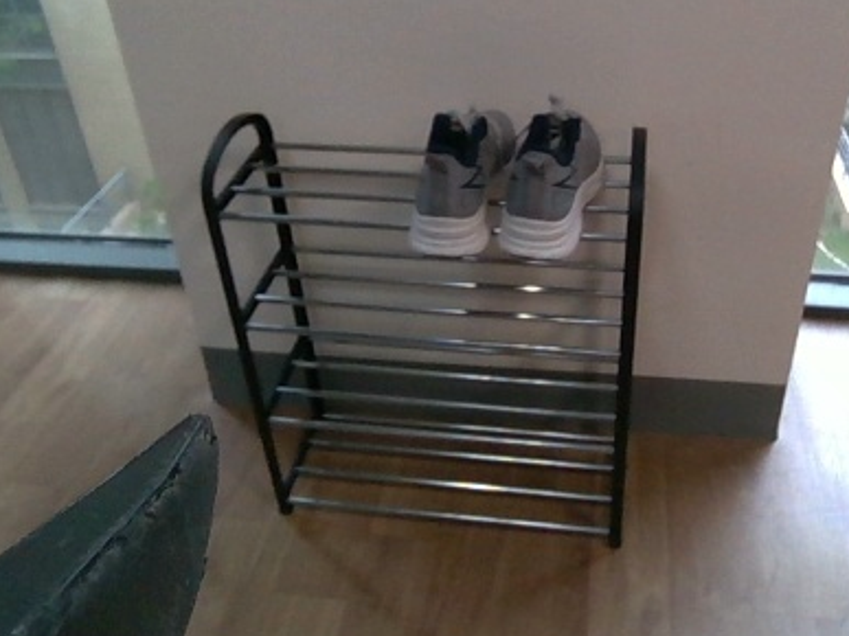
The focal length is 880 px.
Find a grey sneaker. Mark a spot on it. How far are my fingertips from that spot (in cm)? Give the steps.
Where the fingertips would meet: at (577, 447), depth ≈ 10.0 cm
Grey sneaker: at (468, 143), depth ≈ 91.1 cm
Forward = object depth - fingertip depth = 91.1 - 10.0 = 81.1 cm
Right of the fingertips ≈ -5.0 cm
Down from the fingertips ≈ -13.5 cm
Total distance = √(forward² + right² + down²) = √(81.1² + (-5.0)² + (-13.5)²) = 82.4 cm
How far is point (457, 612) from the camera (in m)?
1.002
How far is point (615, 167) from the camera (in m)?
1.008
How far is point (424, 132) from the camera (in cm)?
101.1
